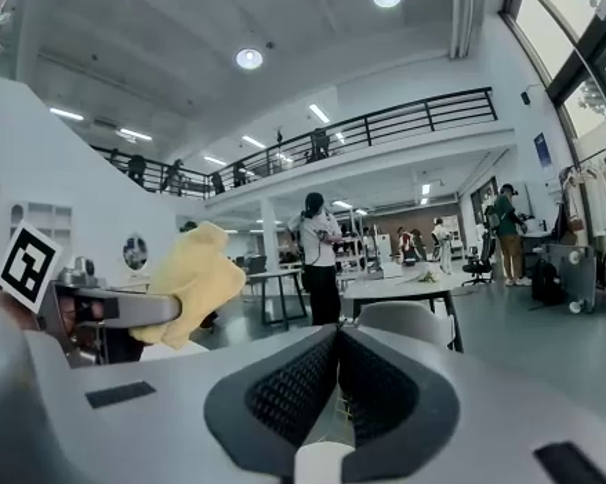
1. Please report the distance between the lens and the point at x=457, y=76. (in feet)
about 9 feet
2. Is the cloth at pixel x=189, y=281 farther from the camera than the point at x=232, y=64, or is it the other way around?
the point at x=232, y=64
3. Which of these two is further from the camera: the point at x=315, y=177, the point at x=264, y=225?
the point at x=264, y=225
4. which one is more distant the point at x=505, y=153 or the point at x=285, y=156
the point at x=285, y=156
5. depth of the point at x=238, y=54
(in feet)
about 11 feet
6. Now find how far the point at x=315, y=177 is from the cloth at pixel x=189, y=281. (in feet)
about 14 feet
